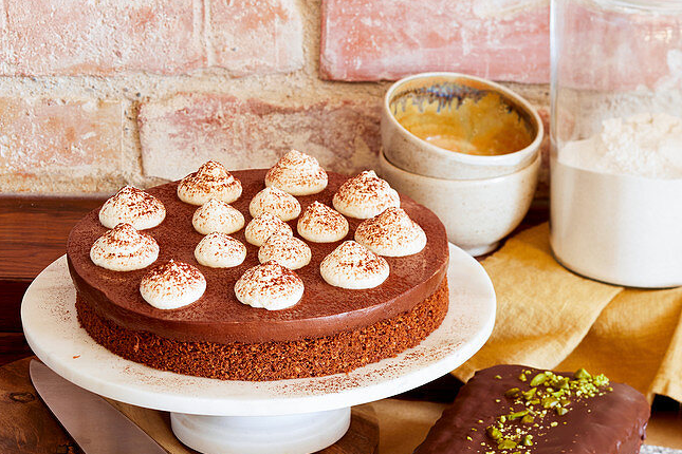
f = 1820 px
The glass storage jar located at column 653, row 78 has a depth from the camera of 52.4 inches.
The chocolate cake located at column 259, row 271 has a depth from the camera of 43.6 inches.
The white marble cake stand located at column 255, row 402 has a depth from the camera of 42.3 inches.
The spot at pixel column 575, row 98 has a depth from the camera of 52.5 inches.
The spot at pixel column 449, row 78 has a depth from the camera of 53.9 inches.
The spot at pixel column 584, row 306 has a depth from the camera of 50.5 inches.
